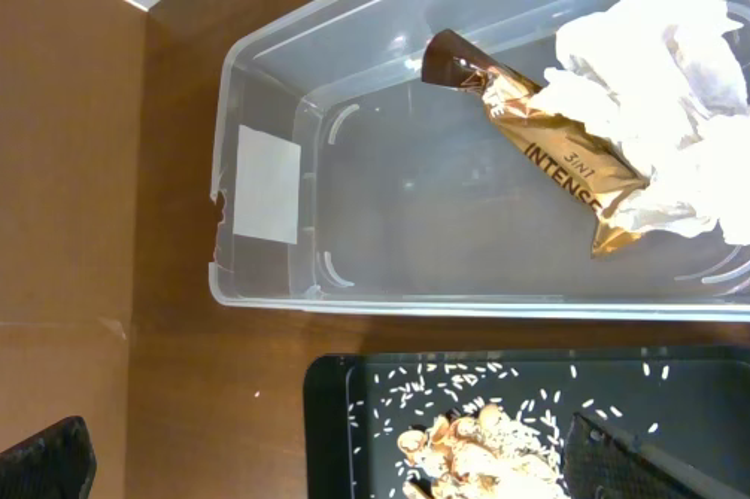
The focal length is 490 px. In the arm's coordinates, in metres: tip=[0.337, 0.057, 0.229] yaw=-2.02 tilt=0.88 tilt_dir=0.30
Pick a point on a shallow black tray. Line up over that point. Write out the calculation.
Shallow black tray: pixel (734, 389)
Going straight down, the gripper lands at: (590, 377)
Gap right in the image ≈ 0.063 m
Gap up in the image ≈ -0.002 m
Image right, in the arm's axes = (cos(yaw), sin(yaw)) = (cos(-2.02), sin(-2.02)) = (-0.434, -0.901)
Image up, in the arm's axes = (-sin(yaw), cos(yaw)) = (0.901, -0.434)
Move = gap right × image right + gap up × image up = 0.063 × (-0.434, -0.901) + (-0.002) × (0.901, -0.434) = (-0.029, -0.056) m
Goal = tip + move = (0.337, 0.057) + (-0.029, -0.056) = (0.308, 0.001) m
Length of the move = √((-0.029)² + (-0.056)²) = 0.063 m
Lined up before moving (within 0.02 m)? 0.063 ≥ 0.02, so no
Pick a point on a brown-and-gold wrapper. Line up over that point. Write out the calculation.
Brown-and-gold wrapper: pixel (574, 157)
Going straight down, the gripper lands at: (590, 377)
Gap right in the image ≈ 0.007 m, after correcting for the viewing angle (in raw pixels, the point is left of the landing spot)
Gap up in the image ≈ 0.119 m
Image right, in the arm's axes = (cos(yaw), sin(yaw)) = (cos(-2.02), sin(-2.02)) = (-0.434, -0.901)
Image up, in the arm's axes = (-sin(yaw), cos(yaw)) = (0.901, -0.434)
Move = gap right × image right + gap up × image up = 0.007 × (-0.434, -0.901) + 0.119 × (0.901, -0.434) = (0.104, -0.058) m
Goal = tip + move = (0.337, 0.057) + (0.104, -0.058) = (0.441, -0.001) m
Length of the move = √(0.104² + (-0.058)²) = 0.119 m
Lined up before moving (within 0.02 m)? 0.119 ≥ 0.02, so no
